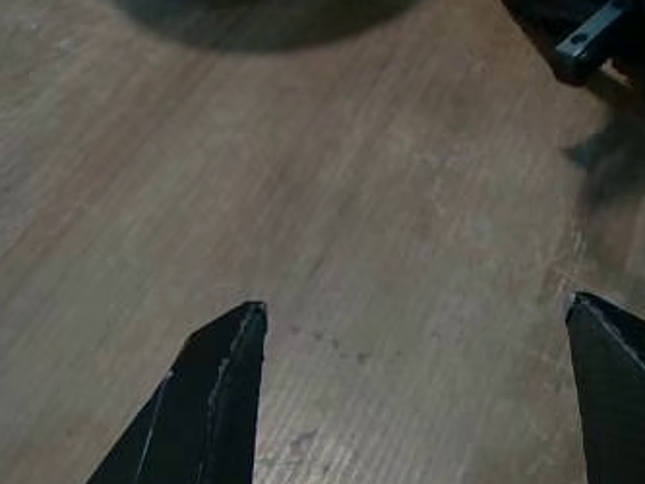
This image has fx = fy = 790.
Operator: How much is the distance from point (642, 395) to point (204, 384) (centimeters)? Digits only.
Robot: 4.7
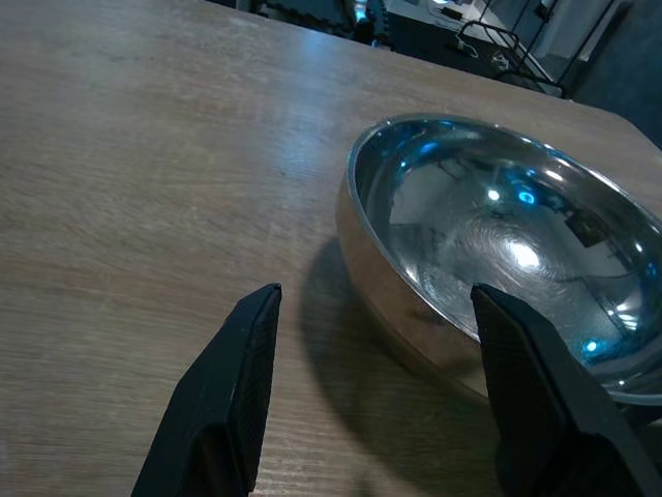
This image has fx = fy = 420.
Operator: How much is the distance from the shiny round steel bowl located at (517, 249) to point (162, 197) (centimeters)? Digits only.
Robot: 18.9
